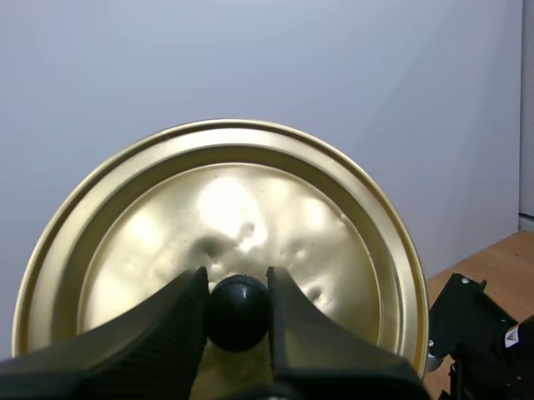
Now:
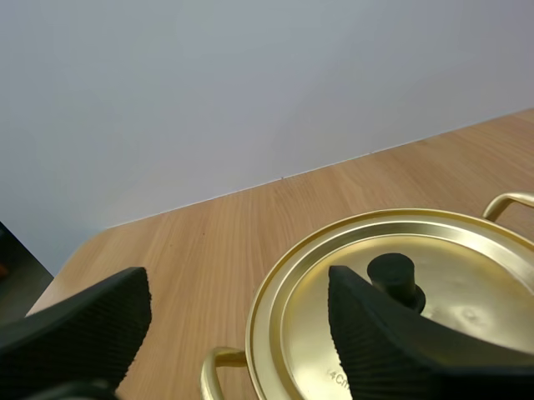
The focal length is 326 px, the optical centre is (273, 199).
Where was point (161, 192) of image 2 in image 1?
out of view
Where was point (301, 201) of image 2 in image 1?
out of view
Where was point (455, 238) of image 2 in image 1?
out of view
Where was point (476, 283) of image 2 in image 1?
out of view
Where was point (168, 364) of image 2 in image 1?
out of view
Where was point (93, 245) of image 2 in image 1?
out of view
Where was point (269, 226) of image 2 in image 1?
out of view
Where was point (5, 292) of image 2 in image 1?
out of view
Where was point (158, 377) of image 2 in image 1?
out of view
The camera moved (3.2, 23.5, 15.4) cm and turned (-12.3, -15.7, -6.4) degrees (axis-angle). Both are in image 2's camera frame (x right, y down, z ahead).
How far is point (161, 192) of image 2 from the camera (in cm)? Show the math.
In image 1: out of view, so can't triangulate
Depth by eye ≈ 50.0 cm
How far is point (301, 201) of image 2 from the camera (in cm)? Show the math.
In image 1: out of view, so can't triangulate
Depth by eye ≈ 43.0 cm
